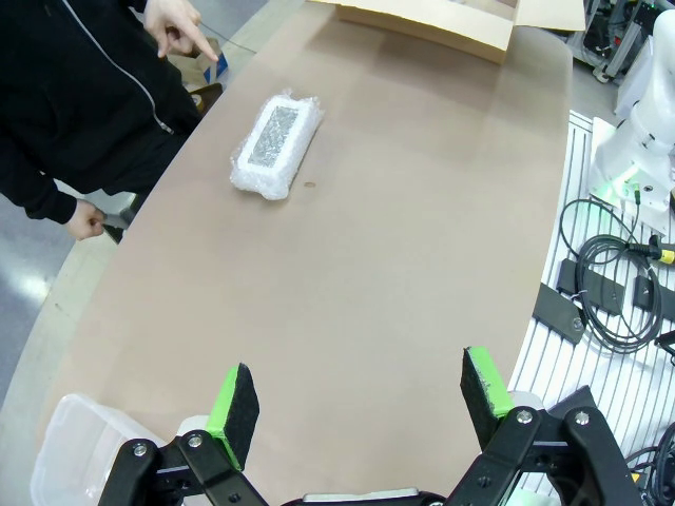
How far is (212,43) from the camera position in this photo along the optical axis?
5.467 feet

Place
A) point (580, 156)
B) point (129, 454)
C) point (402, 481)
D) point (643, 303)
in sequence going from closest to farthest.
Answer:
point (129, 454), point (402, 481), point (643, 303), point (580, 156)

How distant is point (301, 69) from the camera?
2.084 feet

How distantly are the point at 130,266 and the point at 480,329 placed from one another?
50.7 centimetres

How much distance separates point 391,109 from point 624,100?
1839 millimetres

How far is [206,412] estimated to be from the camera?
1.453 ft

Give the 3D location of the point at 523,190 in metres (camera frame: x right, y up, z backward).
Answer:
(0.283, 0.101, -0.523)

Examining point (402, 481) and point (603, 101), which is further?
point (603, 101)

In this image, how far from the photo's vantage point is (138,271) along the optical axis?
0.518m

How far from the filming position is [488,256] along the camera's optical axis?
492mm

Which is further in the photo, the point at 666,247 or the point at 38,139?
the point at 666,247

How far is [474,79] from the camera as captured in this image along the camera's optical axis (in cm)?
60.2

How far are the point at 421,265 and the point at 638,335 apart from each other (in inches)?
18.26

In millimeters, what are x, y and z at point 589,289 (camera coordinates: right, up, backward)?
(461, -59, -589)

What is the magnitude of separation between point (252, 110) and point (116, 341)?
43.1 cm

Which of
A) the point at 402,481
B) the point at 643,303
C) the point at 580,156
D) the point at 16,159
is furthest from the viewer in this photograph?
the point at 580,156

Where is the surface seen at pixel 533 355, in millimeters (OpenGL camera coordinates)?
(335, -168, -576)

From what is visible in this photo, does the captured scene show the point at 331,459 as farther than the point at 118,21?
No

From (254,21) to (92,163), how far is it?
6.583 feet

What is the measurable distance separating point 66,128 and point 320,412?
1.917 ft

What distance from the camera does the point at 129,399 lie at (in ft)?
1.484

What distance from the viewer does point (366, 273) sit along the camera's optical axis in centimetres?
49.5

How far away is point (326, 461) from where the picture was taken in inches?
16.39
